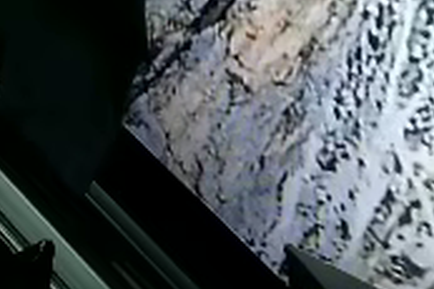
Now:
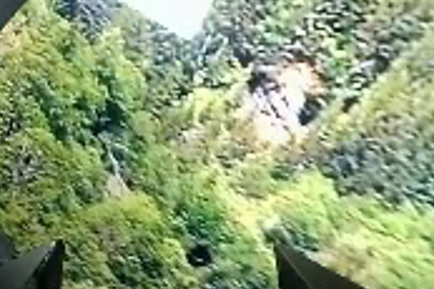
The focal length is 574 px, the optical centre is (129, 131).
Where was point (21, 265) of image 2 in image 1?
on the gripper
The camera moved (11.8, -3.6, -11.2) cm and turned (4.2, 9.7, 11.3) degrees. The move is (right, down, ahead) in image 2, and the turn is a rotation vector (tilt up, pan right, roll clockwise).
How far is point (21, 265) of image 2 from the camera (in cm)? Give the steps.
In image 1: it moves with the camera, so can't triangulate
Depth by eye ≈ 16.6 cm
